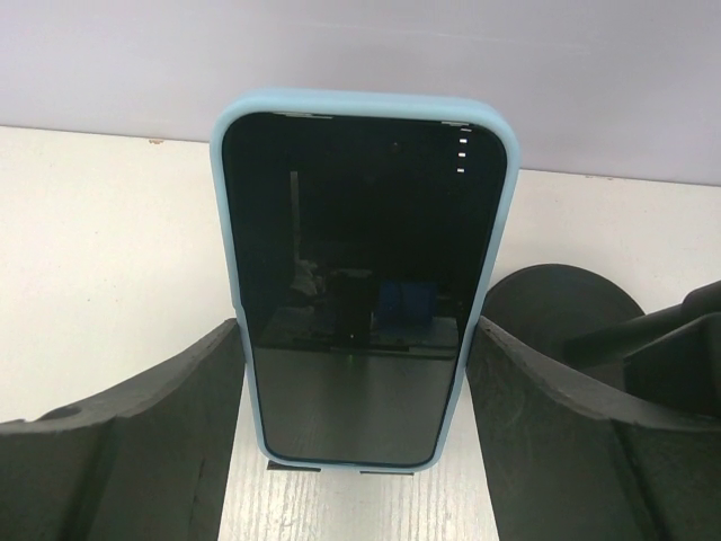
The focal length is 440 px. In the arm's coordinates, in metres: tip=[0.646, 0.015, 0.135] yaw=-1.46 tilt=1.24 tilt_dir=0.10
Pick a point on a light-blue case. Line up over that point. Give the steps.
Light-blue case: at (361, 102)
Where the gripper would land: (357, 328)
Offset right in the picture ≈ 0.000 m
Offset up in the picture ≈ 0.034 m
Picture right, in the arm's axes = (cos(yaw), sin(yaw)) = (cos(-1.46), sin(-1.46)) = (0.111, -0.994)
Picture up, in the arm's axes = (-sin(yaw), cos(yaw)) = (0.994, 0.111)
Move = offset right × picture right + offset up × picture up = 0.000 × (0.111, -0.994) + 0.034 × (0.994, 0.111) = (0.034, 0.004) m
Goal = tip + move = (0.646, 0.015) + (0.034, 0.004) = (0.680, 0.019) m
Length of the move = √(0.034² + 0.004²) = 0.034 m
Lined up to begin with (within 0.02 m)? 0.034 ≥ 0.02, so no
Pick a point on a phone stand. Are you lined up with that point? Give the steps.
Phone stand: at (552, 299)
Where the gripper would land: (357, 328)
Offset right in the picture ≈ 0.115 m
Offset up in the picture ≈ 0.042 m
Picture right, in the arm's axes = (cos(yaw), sin(yaw)) = (cos(-1.46), sin(-1.46)) = (0.111, -0.994)
Picture up, in the arm's axes = (-sin(yaw), cos(yaw)) = (0.994, 0.111)
Move = offset right × picture right + offset up × picture up = 0.115 × (0.111, -0.994) + 0.042 × (0.994, 0.111) = (0.055, -0.110) m
Goal = tip + move = (0.646, 0.015) + (0.055, -0.110) = (0.701, -0.095) m
Length of the move = √(0.055² + (-0.110)²) = 0.123 m
Lined up (within 0.02 m)? 0.123 ≥ 0.02, so no
